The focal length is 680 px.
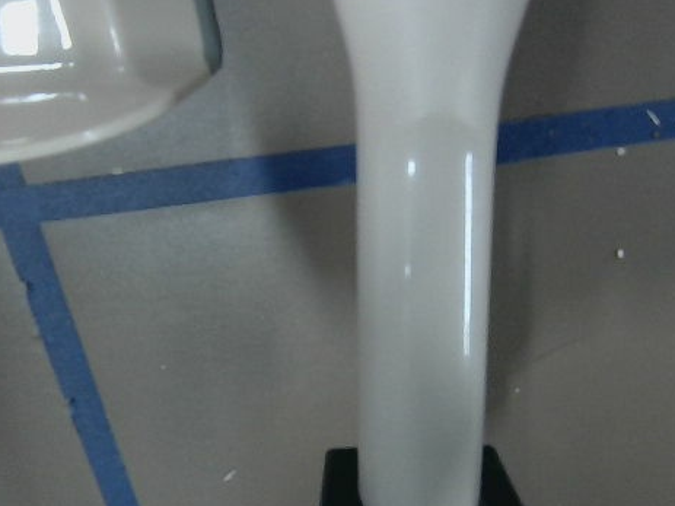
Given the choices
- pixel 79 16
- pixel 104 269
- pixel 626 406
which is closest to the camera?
pixel 79 16

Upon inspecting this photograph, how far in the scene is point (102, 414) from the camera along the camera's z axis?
0.193m

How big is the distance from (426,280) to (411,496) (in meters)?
0.042

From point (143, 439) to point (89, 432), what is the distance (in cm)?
1.5

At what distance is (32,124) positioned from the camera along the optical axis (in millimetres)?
151

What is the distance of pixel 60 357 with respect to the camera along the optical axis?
0.184 meters

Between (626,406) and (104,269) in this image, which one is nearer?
(104,269)

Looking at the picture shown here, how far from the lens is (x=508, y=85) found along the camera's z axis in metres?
0.153

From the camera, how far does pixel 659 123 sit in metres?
0.157

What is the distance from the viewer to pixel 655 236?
0.559 ft

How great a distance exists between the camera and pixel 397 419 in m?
0.121

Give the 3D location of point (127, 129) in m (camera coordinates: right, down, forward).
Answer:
(-0.047, -0.028, 0.154)

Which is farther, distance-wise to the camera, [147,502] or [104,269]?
[147,502]

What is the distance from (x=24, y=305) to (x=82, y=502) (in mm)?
68

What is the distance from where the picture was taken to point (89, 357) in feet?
0.605

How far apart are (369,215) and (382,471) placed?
4.8cm

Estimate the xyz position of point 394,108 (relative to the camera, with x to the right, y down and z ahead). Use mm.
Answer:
(9, -23, 108)

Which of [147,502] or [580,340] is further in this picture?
[147,502]

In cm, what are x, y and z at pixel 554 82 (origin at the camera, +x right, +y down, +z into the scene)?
(5.0, -3.9, 15.3)

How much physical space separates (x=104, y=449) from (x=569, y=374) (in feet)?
0.442

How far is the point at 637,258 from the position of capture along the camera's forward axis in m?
0.173

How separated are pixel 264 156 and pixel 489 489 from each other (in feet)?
0.289

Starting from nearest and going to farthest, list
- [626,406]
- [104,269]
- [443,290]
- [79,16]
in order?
[443,290] → [79,16] → [104,269] → [626,406]
